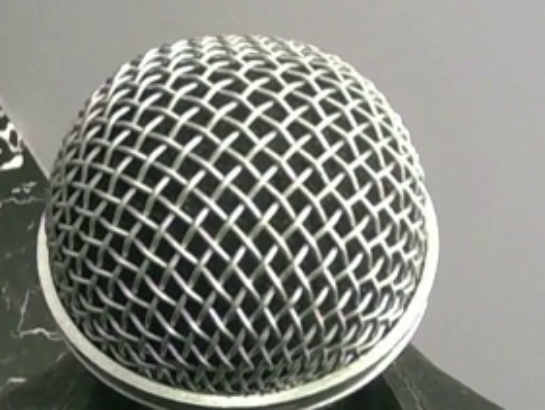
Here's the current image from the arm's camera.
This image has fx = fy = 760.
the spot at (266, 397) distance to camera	9.5 cm.
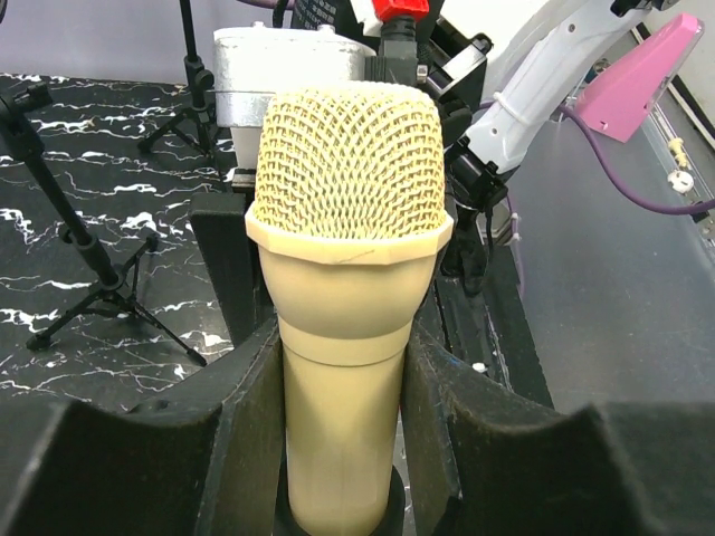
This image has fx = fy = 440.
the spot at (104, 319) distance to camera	49.2 cm.
